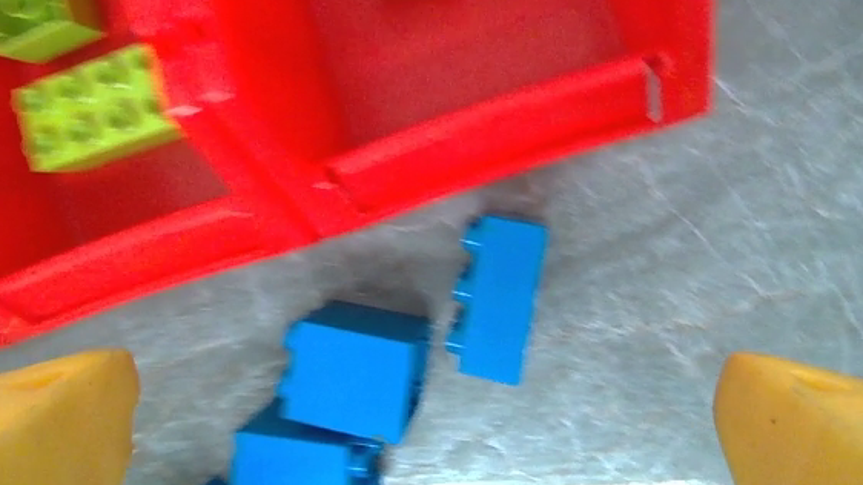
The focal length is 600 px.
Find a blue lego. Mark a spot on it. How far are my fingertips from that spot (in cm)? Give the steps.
Where the fingertips would meet: pixel (429, 381), depth ≈ 9.3 cm
Blue lego: pixel (498, 284), depth ≈ 17.6 cm
Ahead = object depth − fingertip depth = 17.6 − 9.3 = 8.3 cm
Right of the fingertips ≈ 2.0 cm
Down from the fingertips ≈ 0.2 cm
Distance = √(ahead² + right² + down²) = √(8.3² + 2.0² + 0.2²) = 8.5 cm
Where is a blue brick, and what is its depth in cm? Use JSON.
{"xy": [300, 476], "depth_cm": 18.7}
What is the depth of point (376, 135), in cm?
21.3
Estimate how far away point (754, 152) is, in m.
0.192
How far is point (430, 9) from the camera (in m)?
0.210
